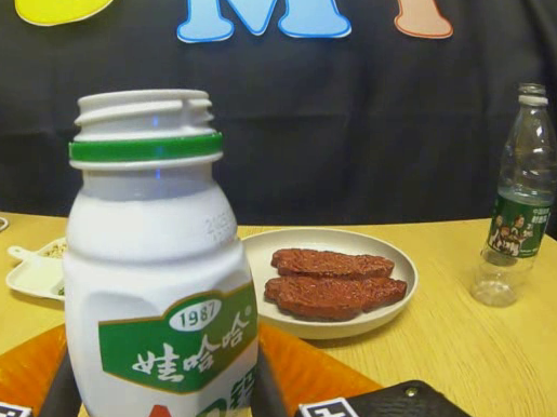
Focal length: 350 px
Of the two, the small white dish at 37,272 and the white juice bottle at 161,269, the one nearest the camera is the white juice bottle.
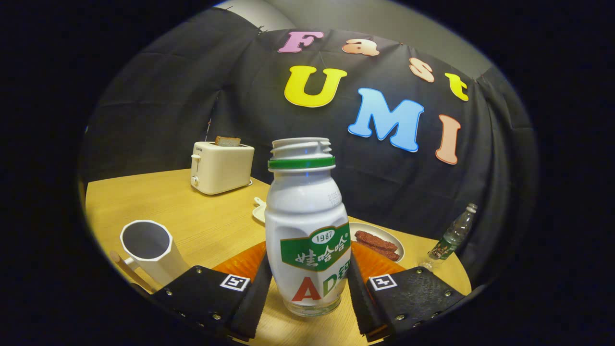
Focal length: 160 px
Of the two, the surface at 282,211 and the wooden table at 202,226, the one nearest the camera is the surface at 282,211.
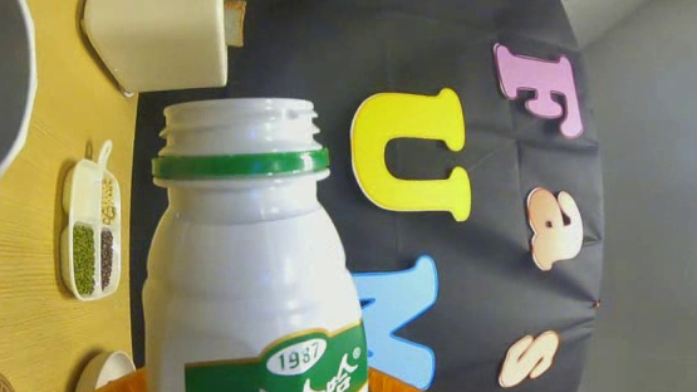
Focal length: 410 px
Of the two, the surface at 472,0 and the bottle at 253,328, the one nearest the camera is the bottle at 253,328.
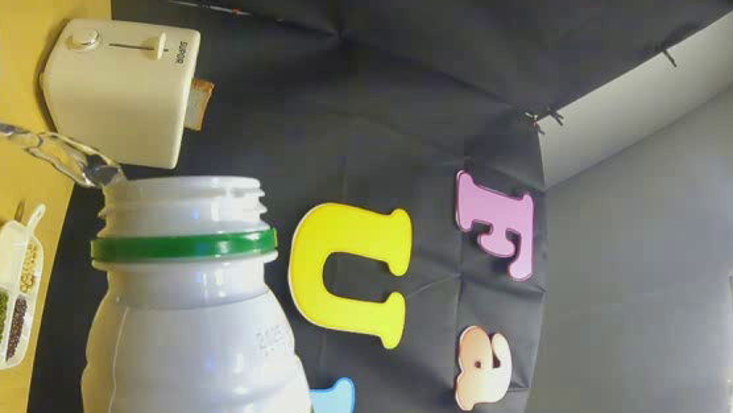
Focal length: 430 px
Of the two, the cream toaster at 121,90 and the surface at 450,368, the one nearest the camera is the cream toaster at 121,90.
